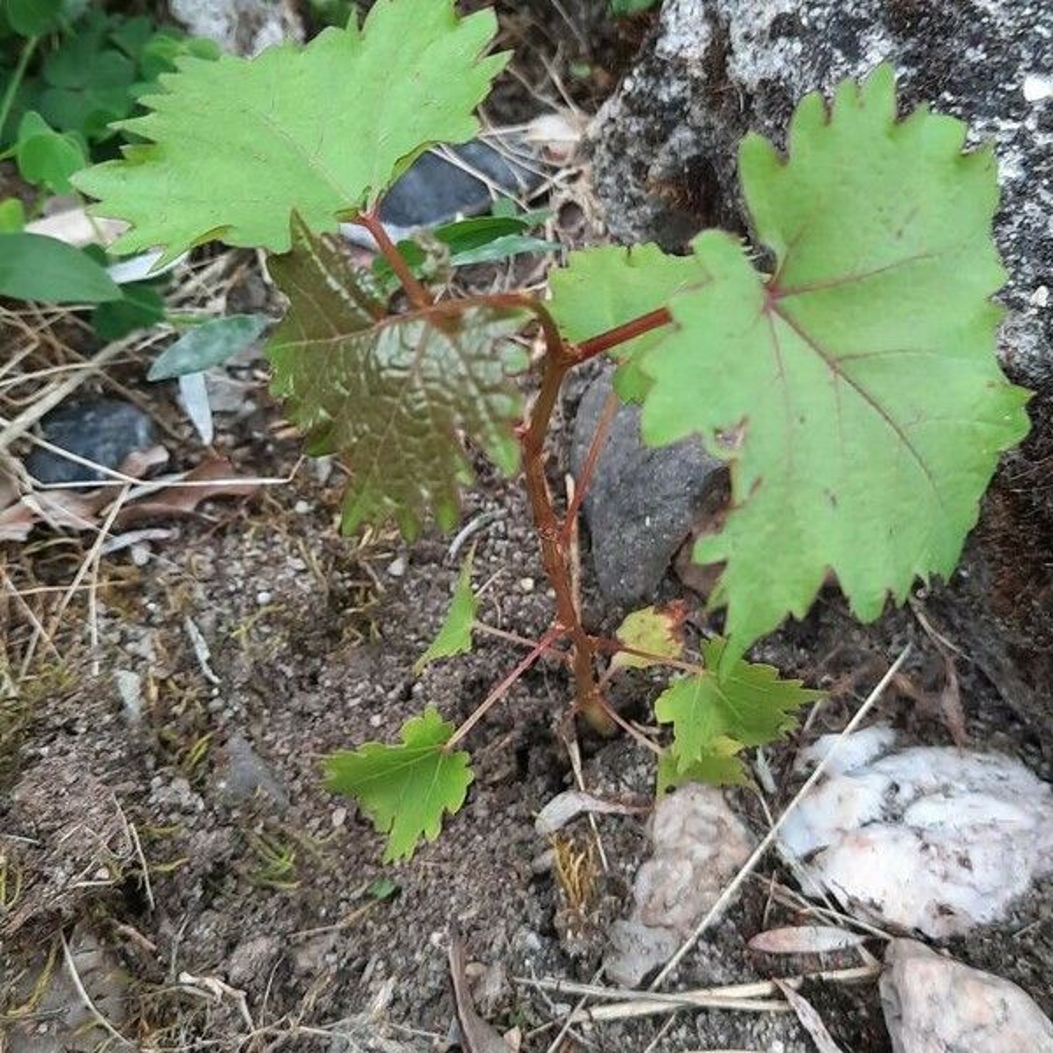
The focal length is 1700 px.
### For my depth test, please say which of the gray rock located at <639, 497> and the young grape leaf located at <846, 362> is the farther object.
the gray rock

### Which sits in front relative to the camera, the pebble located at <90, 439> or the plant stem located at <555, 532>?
the plant stem

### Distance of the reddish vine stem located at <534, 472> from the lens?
approximately 385 millimetres

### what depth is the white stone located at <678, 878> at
approximately 435 millimetres

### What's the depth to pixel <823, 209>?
approximately 347 millimetres

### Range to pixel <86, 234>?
approximately 551 millimetres

